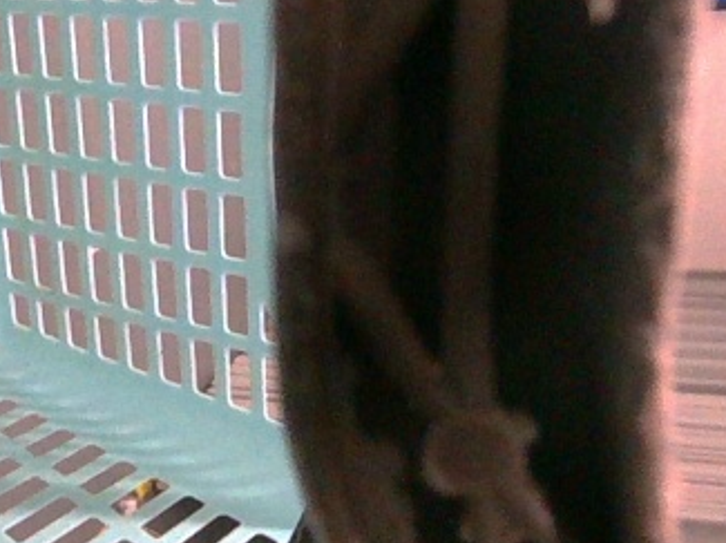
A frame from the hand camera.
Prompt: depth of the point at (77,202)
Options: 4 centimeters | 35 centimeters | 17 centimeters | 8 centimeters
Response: 35 centimeters

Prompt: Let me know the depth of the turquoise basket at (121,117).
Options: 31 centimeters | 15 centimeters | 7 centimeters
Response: 31 centimeters

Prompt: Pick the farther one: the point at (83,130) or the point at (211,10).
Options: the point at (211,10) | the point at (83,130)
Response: the point at (83,130)

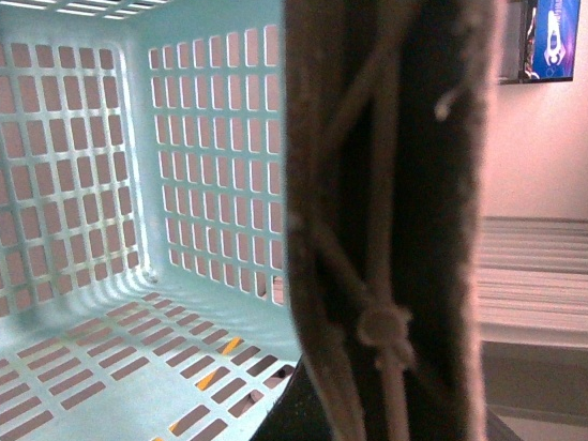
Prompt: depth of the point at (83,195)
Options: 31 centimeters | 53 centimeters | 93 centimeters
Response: 31 centimeters

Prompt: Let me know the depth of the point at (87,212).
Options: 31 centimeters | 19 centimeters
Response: 31 centimeters

